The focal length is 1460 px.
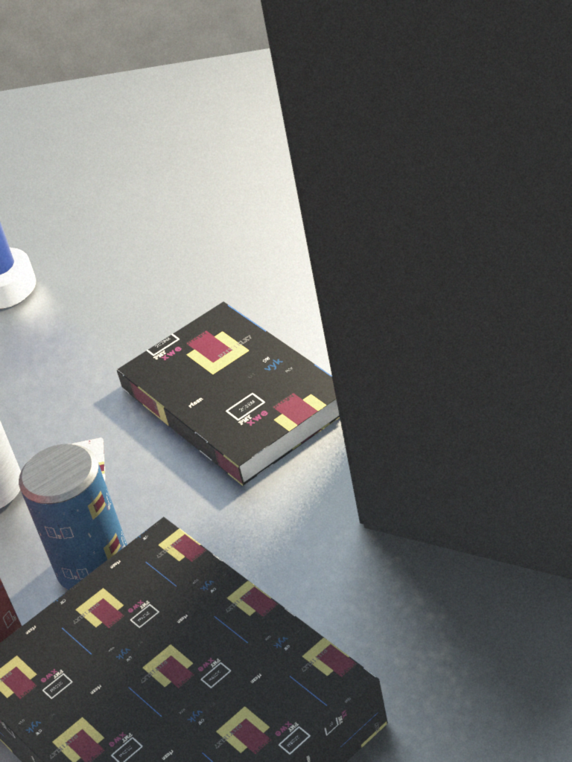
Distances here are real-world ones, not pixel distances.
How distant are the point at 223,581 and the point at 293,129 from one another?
37.3 centimetres

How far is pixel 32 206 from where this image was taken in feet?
5.541

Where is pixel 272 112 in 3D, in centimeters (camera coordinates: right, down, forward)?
(-1.6, -32.3, 175.5)

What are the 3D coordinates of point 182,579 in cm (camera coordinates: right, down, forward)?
(-8.2, 15.7, 115.7)

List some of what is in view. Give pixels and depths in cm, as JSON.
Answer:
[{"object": "can", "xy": [71, 510], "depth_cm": 116.6}]

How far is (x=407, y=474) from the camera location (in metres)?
1.169

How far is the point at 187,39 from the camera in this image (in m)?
3.607

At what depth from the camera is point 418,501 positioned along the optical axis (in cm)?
118.7

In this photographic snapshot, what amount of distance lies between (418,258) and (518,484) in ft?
0.712

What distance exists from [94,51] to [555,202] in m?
2.815

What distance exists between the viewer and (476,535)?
3.881 ft

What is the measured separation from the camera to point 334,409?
52.78 inches

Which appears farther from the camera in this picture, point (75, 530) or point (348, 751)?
point (75, 530)

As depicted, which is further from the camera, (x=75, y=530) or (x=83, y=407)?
(x=83, y=407)

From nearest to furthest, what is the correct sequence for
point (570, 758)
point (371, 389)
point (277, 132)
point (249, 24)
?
1. point (570, 758)
2. point (371, 389)
3. point (277, 132)
4. point (249, 24)

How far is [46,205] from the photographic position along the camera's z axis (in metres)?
1.685

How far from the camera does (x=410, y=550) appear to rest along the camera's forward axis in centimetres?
121.7

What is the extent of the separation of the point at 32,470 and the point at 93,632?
0.472ft
